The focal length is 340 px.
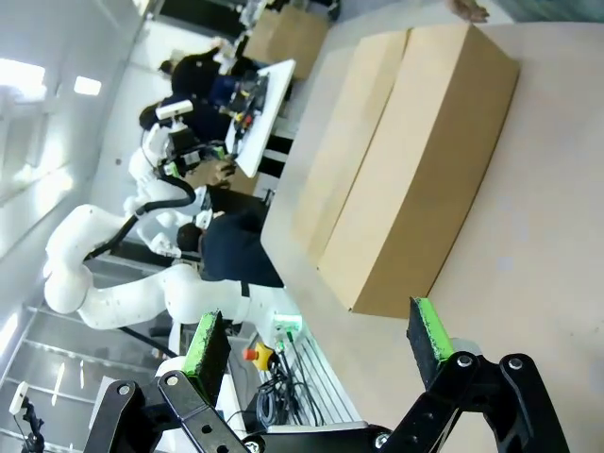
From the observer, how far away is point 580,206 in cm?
24.7

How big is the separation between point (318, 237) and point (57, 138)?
4.294 m

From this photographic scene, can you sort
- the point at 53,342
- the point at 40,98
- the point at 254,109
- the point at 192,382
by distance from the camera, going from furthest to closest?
1. the point at 53,342
2. the point at 40,98
3. the point at 254,109
4. the point at 192,382

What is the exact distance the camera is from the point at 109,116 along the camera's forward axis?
16.096 ft

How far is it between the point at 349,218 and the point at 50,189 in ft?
14.822

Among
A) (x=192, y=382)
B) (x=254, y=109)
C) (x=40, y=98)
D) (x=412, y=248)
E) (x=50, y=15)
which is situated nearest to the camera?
(x=192, y=382)

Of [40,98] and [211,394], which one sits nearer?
[211,394]

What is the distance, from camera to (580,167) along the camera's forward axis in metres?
0.251

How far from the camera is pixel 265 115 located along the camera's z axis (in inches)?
65.95

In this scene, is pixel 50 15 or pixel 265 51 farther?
pixel 265 51

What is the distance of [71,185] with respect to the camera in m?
4.194

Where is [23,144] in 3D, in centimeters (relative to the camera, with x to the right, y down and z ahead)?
(-277.8, -88.9, 253.5)

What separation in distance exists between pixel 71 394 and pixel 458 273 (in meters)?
3.751

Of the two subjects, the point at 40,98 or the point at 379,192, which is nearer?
the point at 379,192

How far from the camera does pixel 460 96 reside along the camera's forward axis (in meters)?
0.315

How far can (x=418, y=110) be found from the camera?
0.342 meters

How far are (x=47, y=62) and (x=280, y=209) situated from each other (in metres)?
3.387

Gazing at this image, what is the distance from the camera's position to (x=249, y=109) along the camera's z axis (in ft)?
5.937

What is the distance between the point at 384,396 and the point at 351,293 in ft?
0.580

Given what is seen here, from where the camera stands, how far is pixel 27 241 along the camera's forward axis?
3.105 m

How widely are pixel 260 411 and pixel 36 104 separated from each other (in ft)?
11.648

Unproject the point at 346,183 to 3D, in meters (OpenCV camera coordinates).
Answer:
(0.060, -0.066, 0.447)

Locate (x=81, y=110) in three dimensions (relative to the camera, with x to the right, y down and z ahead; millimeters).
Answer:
(-3007, -1683, 3819)
